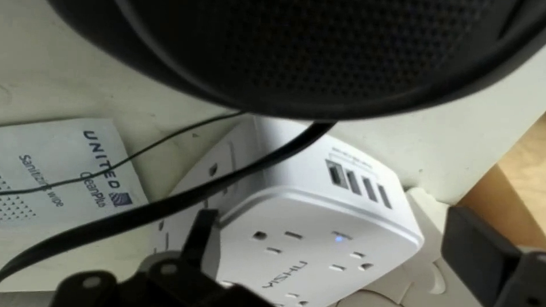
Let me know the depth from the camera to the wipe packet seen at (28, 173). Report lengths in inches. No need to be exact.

7 inches

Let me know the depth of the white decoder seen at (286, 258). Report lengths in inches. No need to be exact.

7 inches

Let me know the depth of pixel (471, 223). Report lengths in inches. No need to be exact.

6 inches

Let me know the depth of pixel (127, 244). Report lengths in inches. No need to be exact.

9 inches

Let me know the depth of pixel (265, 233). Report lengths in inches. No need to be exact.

6 inches

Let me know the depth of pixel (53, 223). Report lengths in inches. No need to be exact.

8 inches

